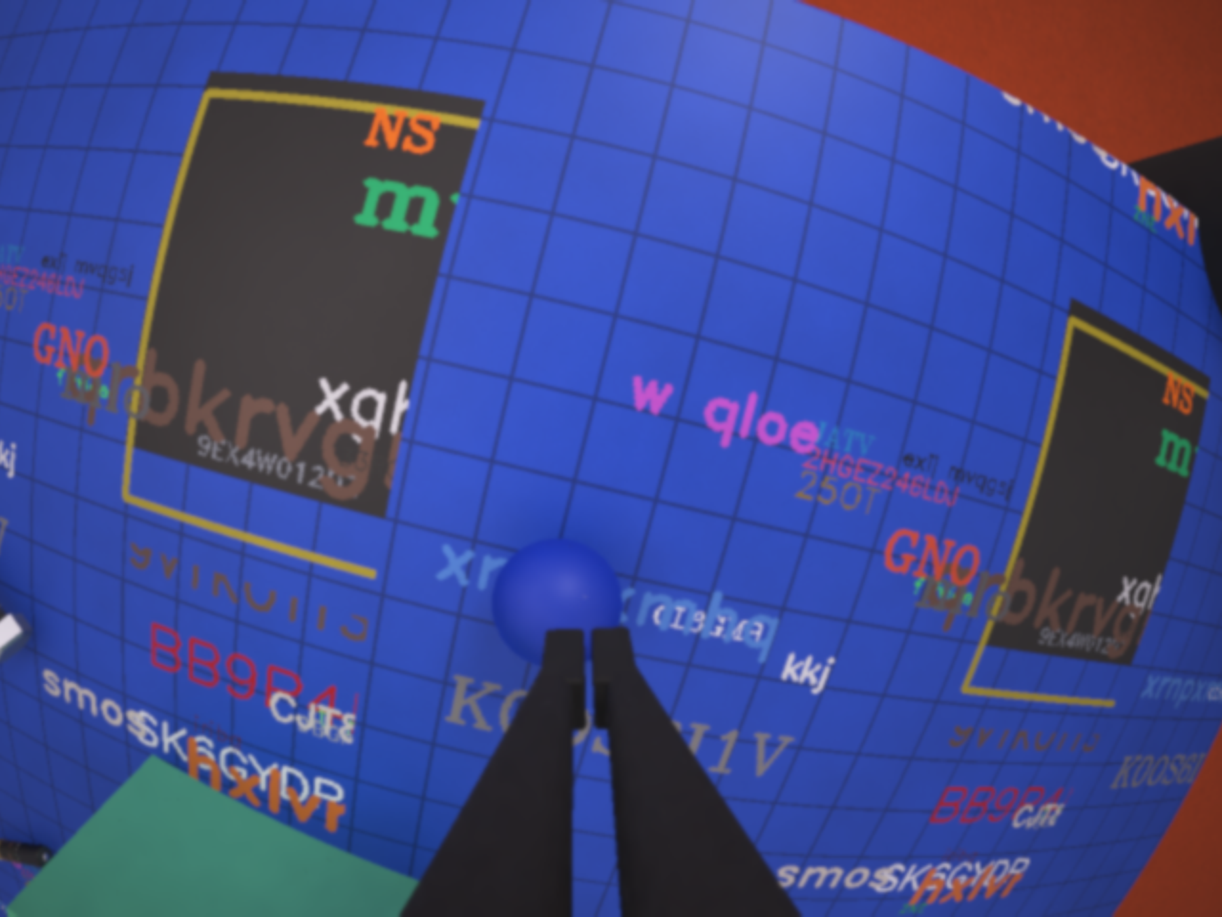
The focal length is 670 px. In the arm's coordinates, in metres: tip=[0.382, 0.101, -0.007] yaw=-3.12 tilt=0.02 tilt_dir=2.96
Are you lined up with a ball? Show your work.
Ball: at (554, 595)
Where the gripper would land: (584, 595)
Gap right in the image ≈ -0.007 m
Gap up in the image ≈ 0.001 m
Image right, in the arm's axes = (cos(yaw), sin(yaw)) = (cos(-3.12), sin(-3.12)) = (-1.000, -0.022)
Image up, in the arm's axes = (-sin(yaw), cos(yaw)) = (0.022, -1.000)
Move = gap right × image right + gap up × image up = -0.007 × (-1.000, -0.022) + 0.001 × (0.022, -1.000) = (0.007, -0.001) m
Target = tip + move = (0.382, 0.101) + (0.007, -0.001) = (0.389, 0.100) m
Distance to move = √(0.007² + (-0.001)²) = 0.007 m
Lined up (within 0.02 m)? 0.007 < 0.02, so yes
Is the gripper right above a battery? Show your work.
Battery: at (18, 853)
Where the gripper would land: (584, 595)
Gap right in the image ≈ -0.248 m
Gap up in the image ≈ -0.136 m
Image right, in the arm's axes = (cos(yaw), sin(yaw)) = (cos(-3.12), sin(-3.12)) = (-1.000, -0.022)
Image up, in the arm's axes = (-sin(yaw), cos(yaw)) = (0.022, -1.000)
Move = gap right × image right + gap up × image up = -0.248 × (-1.000, -0.022) + (-0.136) × (0.022, -1.000) = (0.245, 0.141) m
Target = tip + move = (0.382, 0.101) + (0.245, 0.141) = (0.627, 0.242) m
Distance to move = √(0.245² + 0.141²) = 0.283 m
Lined up (within 0.02 m)? 0.283 ≥ 0.02, so no
